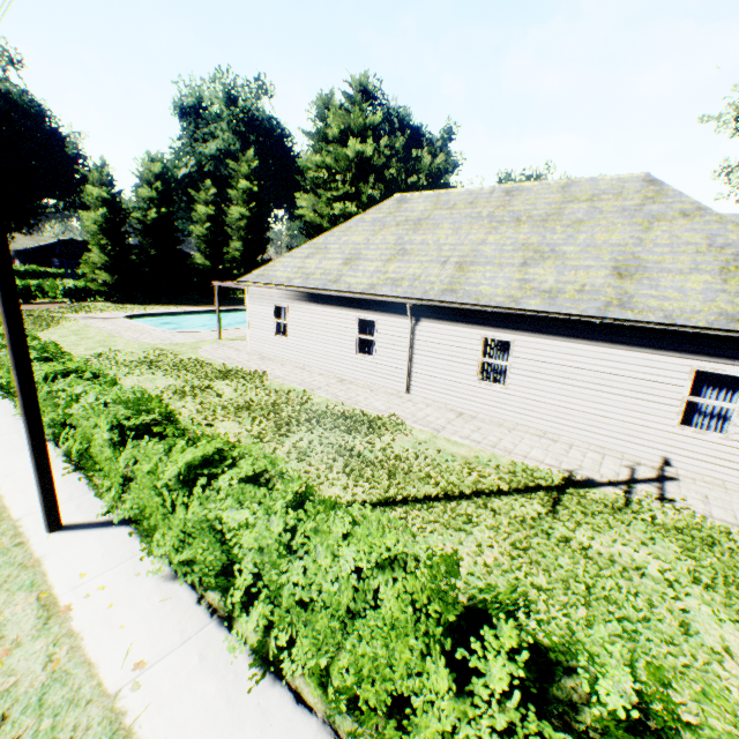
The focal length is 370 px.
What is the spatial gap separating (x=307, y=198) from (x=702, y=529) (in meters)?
48.9

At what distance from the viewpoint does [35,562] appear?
16.9 ft

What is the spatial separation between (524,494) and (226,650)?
5.93 m

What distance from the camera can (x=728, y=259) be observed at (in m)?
8.98

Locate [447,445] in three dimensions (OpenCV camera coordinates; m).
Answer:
(2.03, 1.97, 9.61)

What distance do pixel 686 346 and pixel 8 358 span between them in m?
16.6

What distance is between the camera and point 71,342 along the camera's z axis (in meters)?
18.5

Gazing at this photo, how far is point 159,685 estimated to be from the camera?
3.77m

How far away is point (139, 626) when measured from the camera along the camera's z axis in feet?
14.3

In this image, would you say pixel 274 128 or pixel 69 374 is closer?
pixel 69 374

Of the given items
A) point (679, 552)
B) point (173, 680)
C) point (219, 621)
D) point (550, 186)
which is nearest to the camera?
point (173, 680)

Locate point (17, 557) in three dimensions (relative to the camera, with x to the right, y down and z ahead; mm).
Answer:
(-4985, 2660, 5238)

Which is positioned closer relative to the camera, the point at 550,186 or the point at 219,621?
the point at 219,621

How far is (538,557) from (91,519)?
24.0ft

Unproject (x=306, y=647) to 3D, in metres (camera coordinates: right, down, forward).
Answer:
(-0.59, 2.58, 3.44)

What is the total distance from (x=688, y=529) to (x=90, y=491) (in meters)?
10.9

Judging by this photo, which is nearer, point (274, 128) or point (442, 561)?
point (442, 561)

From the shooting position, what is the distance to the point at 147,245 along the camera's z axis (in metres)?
36.2

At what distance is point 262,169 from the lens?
175ft

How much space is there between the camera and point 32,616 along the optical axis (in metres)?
4.41

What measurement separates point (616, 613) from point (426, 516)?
2946mm

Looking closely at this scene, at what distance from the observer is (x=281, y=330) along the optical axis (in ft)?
58.1

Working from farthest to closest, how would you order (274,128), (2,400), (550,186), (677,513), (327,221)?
(274,128), (327,221), (550,186), (2,400), (677,513)
